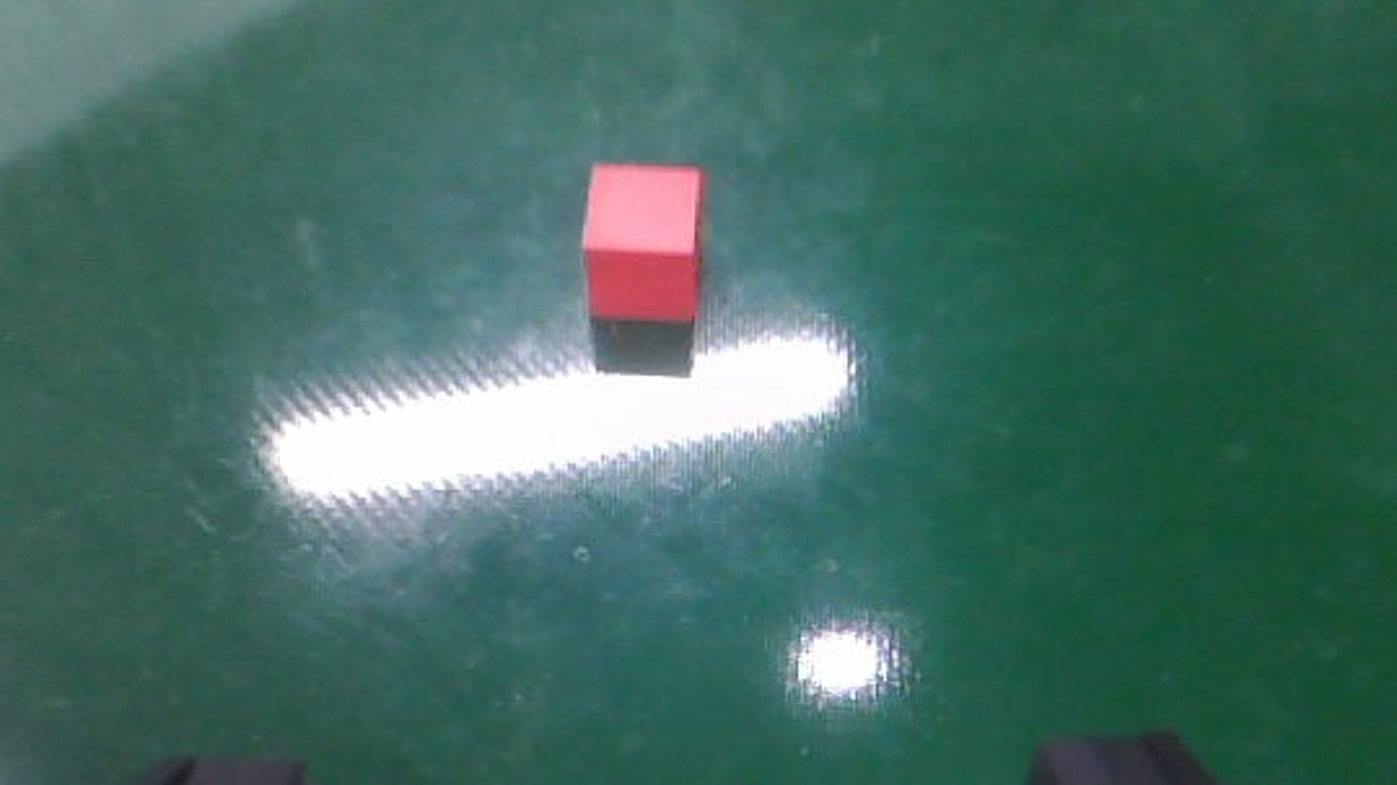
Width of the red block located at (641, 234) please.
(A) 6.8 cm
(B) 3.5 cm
B
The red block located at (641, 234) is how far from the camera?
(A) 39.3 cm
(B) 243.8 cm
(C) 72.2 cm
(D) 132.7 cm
A
